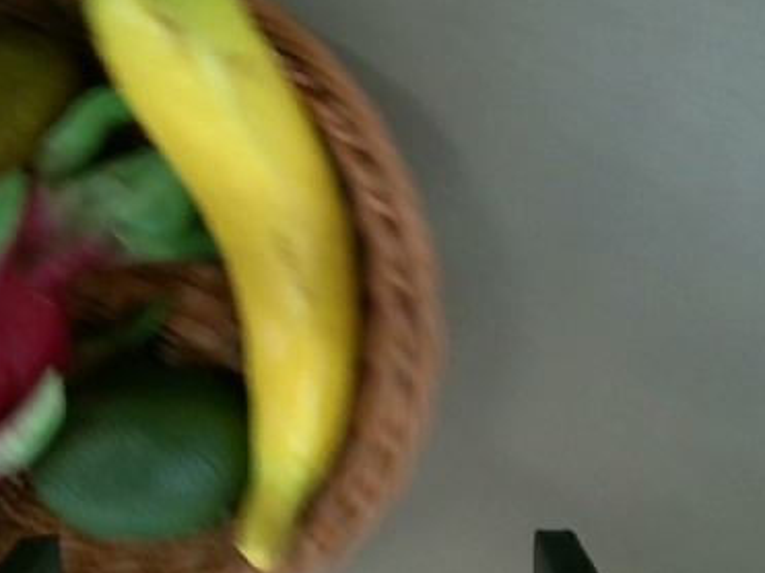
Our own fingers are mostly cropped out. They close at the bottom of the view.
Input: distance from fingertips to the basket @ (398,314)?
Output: roughly 9.9cm
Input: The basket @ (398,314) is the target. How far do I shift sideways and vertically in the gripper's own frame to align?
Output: right: 2.7cm / up: 3.1cm
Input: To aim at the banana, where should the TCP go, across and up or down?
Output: left: 1.7cm / up: 5.7cm
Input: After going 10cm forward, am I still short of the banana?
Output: no
